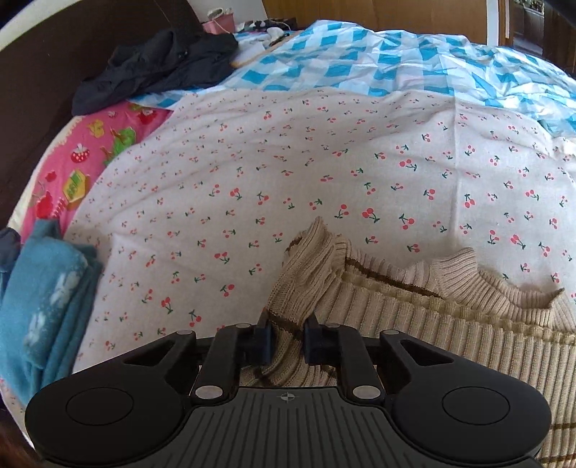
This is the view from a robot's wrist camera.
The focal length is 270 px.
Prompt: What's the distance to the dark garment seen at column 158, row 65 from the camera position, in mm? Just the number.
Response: 514

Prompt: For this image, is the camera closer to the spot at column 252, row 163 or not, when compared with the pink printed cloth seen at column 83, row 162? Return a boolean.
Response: True

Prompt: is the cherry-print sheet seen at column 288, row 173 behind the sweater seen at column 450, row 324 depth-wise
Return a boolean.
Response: True

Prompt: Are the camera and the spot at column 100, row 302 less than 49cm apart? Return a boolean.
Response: True

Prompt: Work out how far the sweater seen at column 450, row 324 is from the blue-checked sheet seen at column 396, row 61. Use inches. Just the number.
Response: 23.2

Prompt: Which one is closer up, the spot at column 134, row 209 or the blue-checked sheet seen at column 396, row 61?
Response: spot at column 134, row 209

